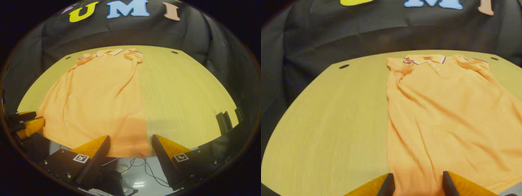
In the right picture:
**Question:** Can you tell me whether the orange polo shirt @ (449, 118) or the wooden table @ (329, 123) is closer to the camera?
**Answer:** The orange polo shirt.

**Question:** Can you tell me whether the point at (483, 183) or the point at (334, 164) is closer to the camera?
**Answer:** The point at (483, 183).

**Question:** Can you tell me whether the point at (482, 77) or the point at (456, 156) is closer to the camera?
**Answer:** The point at (456, 156).

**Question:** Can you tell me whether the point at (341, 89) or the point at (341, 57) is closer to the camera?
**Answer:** The point at (341, 89).

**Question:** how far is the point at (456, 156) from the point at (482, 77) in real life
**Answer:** 33.3 centimeters.

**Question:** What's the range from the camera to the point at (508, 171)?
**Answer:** 9.1 centimeters.

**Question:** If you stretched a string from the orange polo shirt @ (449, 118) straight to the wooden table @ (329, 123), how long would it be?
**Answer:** 24.7 centimeters.

